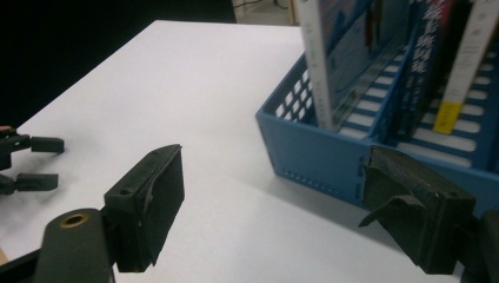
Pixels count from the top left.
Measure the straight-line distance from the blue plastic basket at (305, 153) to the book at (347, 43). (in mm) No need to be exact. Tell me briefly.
Roughly 111 mm.
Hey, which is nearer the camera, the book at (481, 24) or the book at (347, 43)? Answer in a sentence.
The book at (481, 24) is the nearer one.
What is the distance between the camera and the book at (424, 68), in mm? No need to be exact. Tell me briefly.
Somewhere near 184 mm.
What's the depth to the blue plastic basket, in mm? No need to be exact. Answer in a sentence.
It's 208 mm away.
